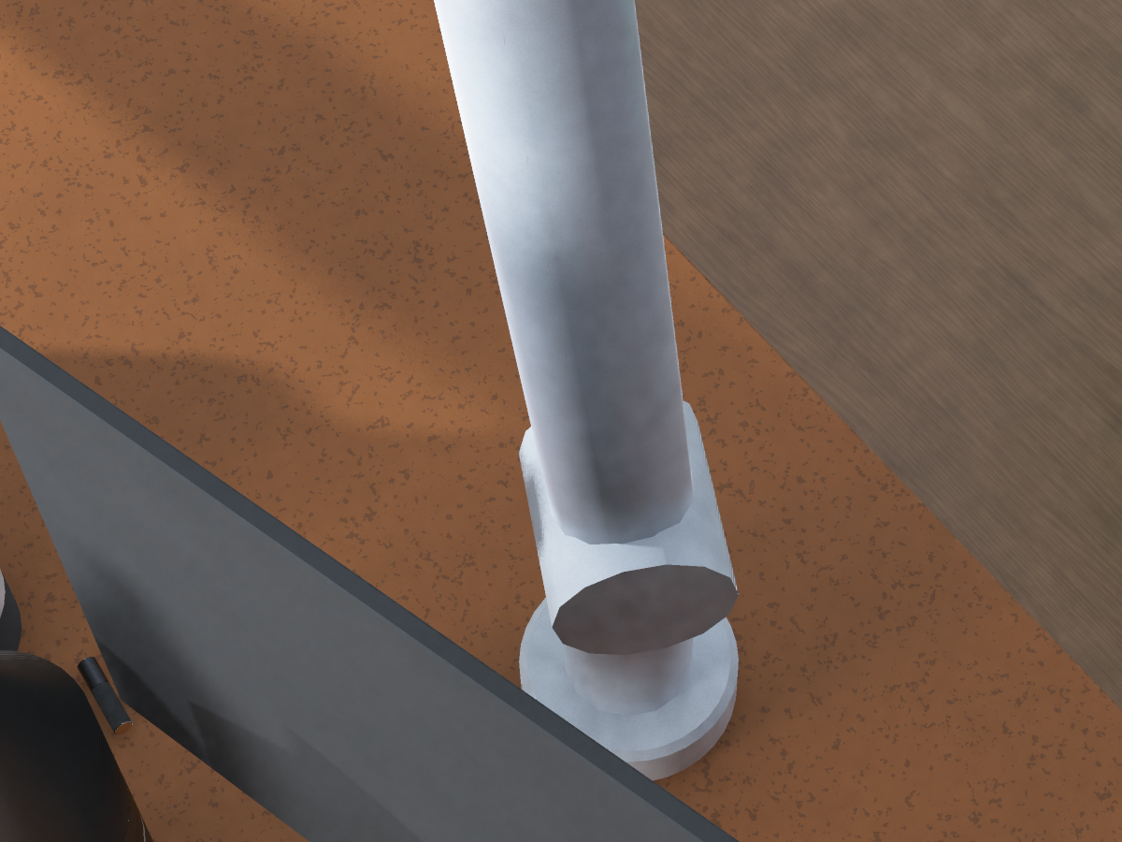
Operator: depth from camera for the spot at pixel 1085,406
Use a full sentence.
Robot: The spot at pixel 1085,406 appears at a camera distance of 223 cm.
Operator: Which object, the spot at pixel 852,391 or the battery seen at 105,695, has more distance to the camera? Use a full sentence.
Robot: Of the two, the spot at pixel 852,391 and the battery seen at 105,695, the farther is the spot at pixel 852,391.
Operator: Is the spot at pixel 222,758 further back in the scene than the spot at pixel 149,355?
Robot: No.
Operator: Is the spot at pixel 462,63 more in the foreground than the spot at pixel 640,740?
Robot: Yes.
